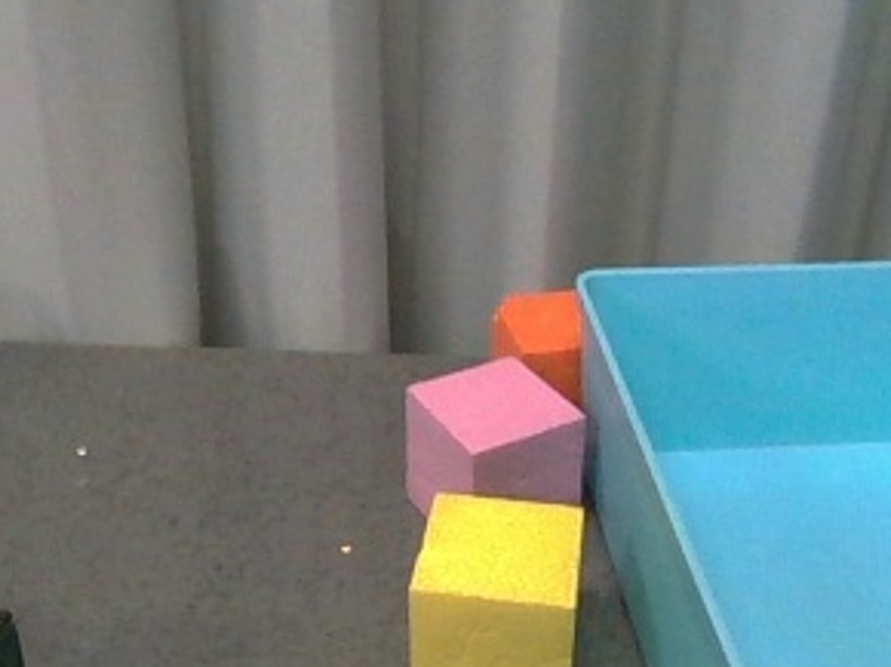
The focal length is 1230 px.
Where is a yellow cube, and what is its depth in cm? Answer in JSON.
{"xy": [493, 600], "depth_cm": 42.7}
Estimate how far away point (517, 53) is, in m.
0.65
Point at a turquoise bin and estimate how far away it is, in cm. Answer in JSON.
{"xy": [867, 465], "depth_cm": 59.9}
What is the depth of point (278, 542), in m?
0.55
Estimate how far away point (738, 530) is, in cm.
55.5
